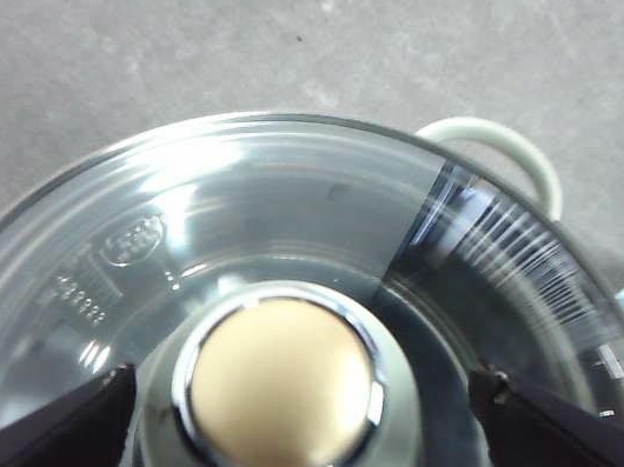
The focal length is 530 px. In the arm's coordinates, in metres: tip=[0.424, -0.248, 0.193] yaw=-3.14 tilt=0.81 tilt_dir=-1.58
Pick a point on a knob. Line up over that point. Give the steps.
Knob: pixel (286, 386)
Spot straight below the gripper: (304, 377)
Error right in the picture: about -0.005 m
Error up in the picture: about -0.004 m
Picture right, in the arm's axes = (cos(yaw), sin(yaw)) = (cos(-3.14), sin(-3.14)) = (-1.000, -0.002)
Picture up, in the arm's axes = (-sin(yaw), cos(yaw)) = (0.002, -1.000)
Move = error right * picture right + error up * picture up = -0.005 * (-1.000, -0.002) + (-0.004) * (0.002, -1.000) = (0.005, 0.004) m
Target = tip + move = (0.424, -0.248) + (0.005, 0.004) = (0.429, -0.244) m
Distance to move = sqrt(0.005^2 + 0.004^2) = 0.006 m
Lined up before the move (within 0.02 m)? 0.006 < 0.02, so yes
